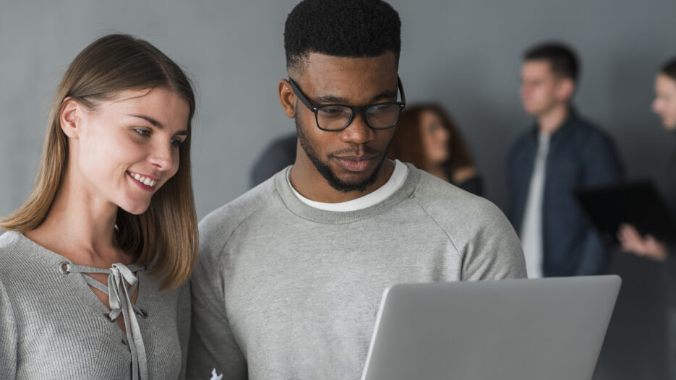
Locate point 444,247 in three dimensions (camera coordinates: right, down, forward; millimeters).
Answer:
(187, 101, 1326)

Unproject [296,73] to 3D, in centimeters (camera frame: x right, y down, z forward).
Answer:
(-8, -21, 134)

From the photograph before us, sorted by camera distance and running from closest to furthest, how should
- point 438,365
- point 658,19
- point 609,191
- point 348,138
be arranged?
point 438,365 → point 348,138 → point 609,191 → point 658,19

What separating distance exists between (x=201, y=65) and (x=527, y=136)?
4.97ft

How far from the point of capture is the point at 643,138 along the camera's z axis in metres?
3.66

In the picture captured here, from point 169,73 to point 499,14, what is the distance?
264 centimetres

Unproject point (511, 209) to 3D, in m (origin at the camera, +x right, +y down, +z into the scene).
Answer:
(0.80, 0.09, 3.49)

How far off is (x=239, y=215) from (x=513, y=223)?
222 centimetres

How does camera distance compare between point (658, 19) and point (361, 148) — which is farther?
point (658, 19)

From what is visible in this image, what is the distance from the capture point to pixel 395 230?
4.46ft

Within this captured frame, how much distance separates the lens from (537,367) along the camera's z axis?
43.1 inches

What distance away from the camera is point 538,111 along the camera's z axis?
330 centimetres

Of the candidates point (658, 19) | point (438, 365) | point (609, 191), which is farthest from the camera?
point (658, 19)

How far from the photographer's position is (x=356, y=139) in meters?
1.27

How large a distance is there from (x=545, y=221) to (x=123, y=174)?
2.37 m

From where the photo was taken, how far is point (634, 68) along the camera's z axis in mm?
3643

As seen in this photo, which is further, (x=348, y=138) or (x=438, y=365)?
(x=348, y=138)

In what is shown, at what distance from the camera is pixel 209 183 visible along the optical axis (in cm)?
346

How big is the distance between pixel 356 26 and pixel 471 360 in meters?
0.59

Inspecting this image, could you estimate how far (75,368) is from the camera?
1.17 meters

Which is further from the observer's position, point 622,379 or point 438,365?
point 622,379

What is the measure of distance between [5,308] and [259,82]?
8.07ft

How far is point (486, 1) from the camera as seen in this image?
12.0ft
